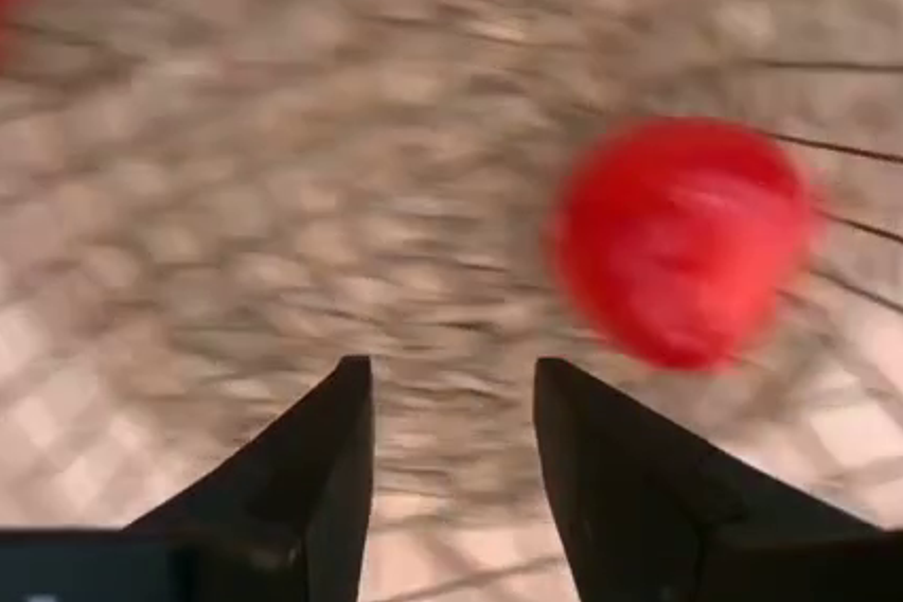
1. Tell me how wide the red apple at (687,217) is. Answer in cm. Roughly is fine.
7
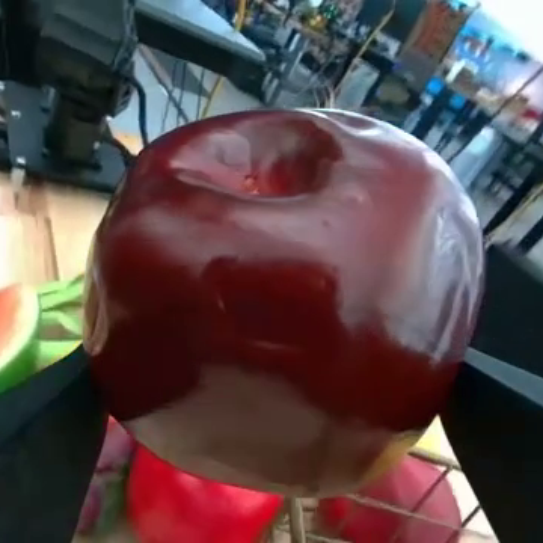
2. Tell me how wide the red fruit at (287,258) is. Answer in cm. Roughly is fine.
7
